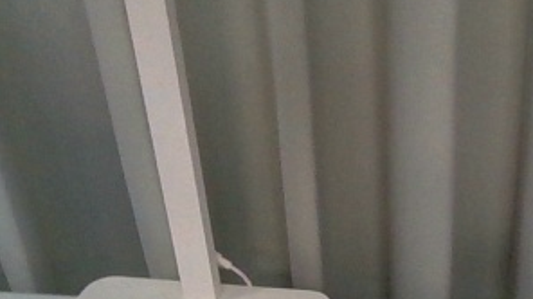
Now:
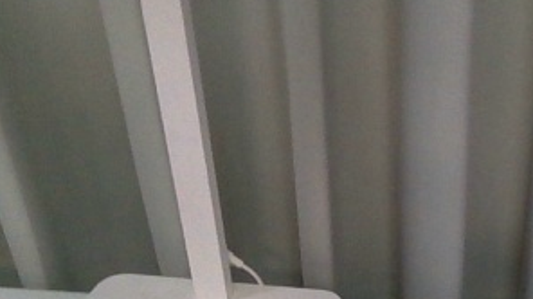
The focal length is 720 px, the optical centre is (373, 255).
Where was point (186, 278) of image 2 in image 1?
[174, 280]
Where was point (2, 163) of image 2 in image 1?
out of view
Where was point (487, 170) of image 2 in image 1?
[474, 169]
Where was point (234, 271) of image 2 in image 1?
[223, 272]
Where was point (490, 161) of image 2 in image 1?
[478, 160]
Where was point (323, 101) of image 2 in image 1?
[310, 102]
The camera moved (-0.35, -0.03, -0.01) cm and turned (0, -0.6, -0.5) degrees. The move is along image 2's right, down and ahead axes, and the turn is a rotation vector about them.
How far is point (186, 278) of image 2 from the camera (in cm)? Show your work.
Same point in image 1: (174, 280)
Lens distortion: small
Without the rotation = (174, 280) rotated by (0, 0.6, 0.5) degrees = (182, 278)
Disparity in x = 182 − 186 = -4 px, too small to triangulate
Depth ≈ 60.9 cm
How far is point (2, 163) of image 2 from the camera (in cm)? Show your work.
Same point in image 1: out of view, so can't triangulate
Depth ≈ 57.4 cm
